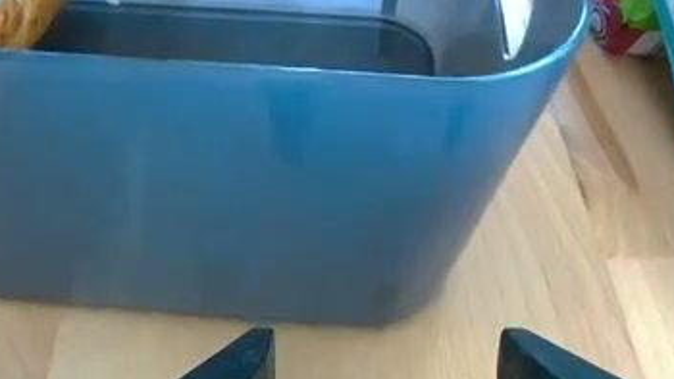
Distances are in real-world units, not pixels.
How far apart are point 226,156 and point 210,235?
0.98 inches

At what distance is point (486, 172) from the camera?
0.330 ft

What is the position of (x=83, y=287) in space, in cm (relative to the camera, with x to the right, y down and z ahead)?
(-5.9, 2.3, 14.2)

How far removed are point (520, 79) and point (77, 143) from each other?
0.219 ft

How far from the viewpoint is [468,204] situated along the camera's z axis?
10.8cm

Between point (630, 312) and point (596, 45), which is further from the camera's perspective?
point (596, 45)

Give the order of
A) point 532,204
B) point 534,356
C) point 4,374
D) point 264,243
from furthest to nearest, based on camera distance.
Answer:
1. point 532,204
2. point 4,374
3. point 264,243
4. point 534,356

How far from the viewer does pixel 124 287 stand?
140 mm

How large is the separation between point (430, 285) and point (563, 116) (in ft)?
0.305

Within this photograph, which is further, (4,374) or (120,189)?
(4,374)

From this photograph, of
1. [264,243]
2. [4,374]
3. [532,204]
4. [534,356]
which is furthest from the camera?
[532,204]

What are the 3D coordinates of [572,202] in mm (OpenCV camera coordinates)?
(67, 4, 178)

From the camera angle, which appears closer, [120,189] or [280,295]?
[120,189]

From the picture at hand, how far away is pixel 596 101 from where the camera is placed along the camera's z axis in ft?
0.678

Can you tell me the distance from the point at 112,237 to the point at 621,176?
14.3 centimetres

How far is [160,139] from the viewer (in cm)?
9.5

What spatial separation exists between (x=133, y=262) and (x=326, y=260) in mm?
41

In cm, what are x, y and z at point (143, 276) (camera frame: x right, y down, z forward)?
(-4.2, 1.9, 13.4)

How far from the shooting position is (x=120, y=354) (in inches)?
5.71

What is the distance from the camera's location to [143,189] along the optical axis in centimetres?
10.7

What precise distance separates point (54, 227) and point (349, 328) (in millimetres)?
71

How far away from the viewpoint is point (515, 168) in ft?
0.612

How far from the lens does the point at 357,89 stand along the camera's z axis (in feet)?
0.276
